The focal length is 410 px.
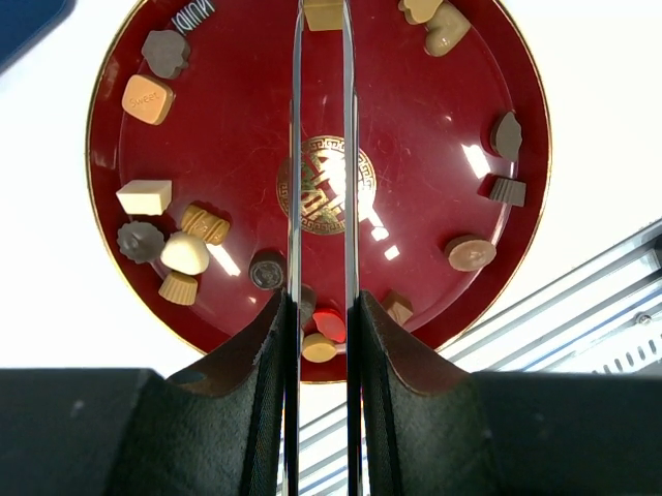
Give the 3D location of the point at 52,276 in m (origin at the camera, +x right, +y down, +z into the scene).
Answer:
(-0.206, 0.019, 0.296)

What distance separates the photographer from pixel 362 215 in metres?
0.296

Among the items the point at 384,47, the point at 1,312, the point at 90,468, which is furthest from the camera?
the point at 1,312

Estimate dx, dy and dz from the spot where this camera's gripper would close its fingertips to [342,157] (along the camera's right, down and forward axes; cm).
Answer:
(1.1, -8.2, 12.9)

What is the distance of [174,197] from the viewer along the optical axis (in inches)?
11.08

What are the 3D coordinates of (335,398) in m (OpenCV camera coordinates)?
(0.003, 0.130, 0.356)

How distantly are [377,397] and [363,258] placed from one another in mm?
225

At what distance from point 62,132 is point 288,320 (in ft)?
0.778

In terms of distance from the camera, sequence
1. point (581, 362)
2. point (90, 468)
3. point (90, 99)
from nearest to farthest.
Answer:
point (90, 468) → point (90, 99) → point (581, 362)

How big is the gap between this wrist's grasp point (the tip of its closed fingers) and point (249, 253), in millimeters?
162

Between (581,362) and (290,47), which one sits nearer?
(290,47)

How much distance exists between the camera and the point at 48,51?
0.247m

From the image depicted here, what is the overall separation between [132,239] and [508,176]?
0.265m

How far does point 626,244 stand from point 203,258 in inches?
13.12

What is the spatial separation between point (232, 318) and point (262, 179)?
11.3 centimetres

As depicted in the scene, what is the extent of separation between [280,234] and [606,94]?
25.2 centimetres

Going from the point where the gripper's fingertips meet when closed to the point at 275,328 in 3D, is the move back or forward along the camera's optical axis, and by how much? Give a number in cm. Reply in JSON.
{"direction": "back", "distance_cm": 4.3}

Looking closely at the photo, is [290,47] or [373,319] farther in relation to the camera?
[290,47]

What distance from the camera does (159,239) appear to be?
0.272 m

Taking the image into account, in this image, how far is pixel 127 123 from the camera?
0.261 meters

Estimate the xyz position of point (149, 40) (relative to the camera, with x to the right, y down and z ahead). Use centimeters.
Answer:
(-10.6, -12.2, 23.3)

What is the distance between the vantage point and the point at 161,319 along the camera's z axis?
0.287 m

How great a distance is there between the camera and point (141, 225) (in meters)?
0.267

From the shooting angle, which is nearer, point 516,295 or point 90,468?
point 90,468

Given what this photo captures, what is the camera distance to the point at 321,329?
1.026 ft

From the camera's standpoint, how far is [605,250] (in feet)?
1.074

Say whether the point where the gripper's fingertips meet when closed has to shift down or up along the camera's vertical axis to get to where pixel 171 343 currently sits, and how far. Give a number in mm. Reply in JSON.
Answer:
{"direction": "down", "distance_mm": 56}
